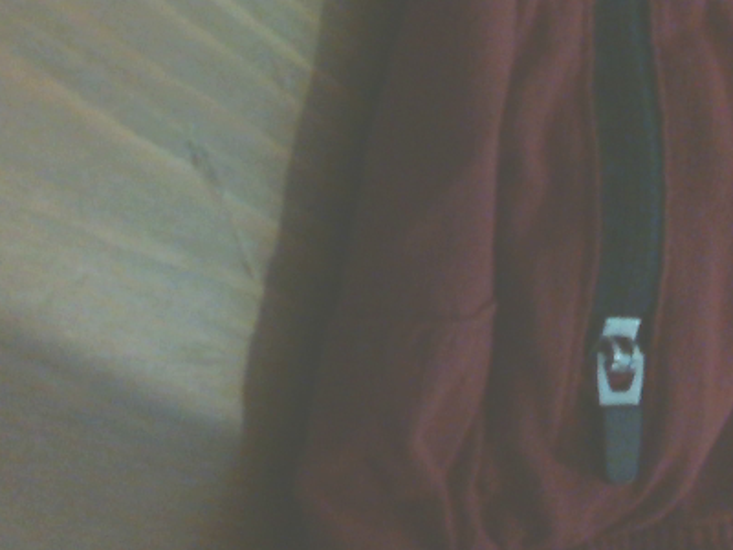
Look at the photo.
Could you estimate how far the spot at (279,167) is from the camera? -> 118 millimeters
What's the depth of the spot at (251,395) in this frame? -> 121 millimeters
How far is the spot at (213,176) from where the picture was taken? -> 111 millimeters
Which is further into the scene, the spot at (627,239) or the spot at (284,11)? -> The spot at (627,239)
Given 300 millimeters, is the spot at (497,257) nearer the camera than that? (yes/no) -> Yes
